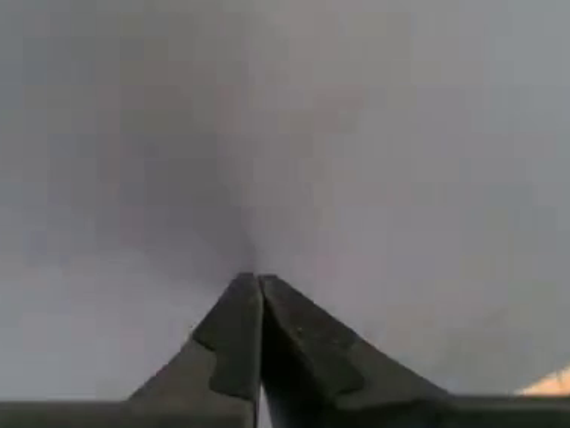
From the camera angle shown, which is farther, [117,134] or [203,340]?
[117,134]

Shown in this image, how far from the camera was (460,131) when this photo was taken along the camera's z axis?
11.4cm

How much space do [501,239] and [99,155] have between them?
0.092m

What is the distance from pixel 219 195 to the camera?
104 millimetres

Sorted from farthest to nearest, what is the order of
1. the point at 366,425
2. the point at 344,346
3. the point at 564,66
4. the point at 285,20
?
the point at 564,66 > the point at 285,20 > the point at 344,346 > the point at 366,425

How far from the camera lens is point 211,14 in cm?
9.0

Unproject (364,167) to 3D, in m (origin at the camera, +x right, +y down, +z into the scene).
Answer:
(0.017, -0.010, 0.111)

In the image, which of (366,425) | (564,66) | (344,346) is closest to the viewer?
(366,425)

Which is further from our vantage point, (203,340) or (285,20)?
(285,20)

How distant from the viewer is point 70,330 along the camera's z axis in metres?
0.106

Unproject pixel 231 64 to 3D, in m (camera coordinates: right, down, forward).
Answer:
(-0.011, -0.029, 0.095)

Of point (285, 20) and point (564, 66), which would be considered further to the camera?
point (564, 66)

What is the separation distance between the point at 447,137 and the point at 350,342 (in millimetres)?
59

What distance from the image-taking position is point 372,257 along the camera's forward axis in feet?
0.391

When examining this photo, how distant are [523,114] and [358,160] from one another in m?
0.039

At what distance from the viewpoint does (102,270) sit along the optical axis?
4.05 inches

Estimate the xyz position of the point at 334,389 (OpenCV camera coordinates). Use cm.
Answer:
(0.6, 2.2, 6.2)

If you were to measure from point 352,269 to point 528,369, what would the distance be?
59mm

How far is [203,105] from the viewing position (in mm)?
96

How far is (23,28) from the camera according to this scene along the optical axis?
0.269ft

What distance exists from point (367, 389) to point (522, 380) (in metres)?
0.096

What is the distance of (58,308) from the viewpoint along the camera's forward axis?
10.3 cm

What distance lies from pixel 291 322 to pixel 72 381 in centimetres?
6.3
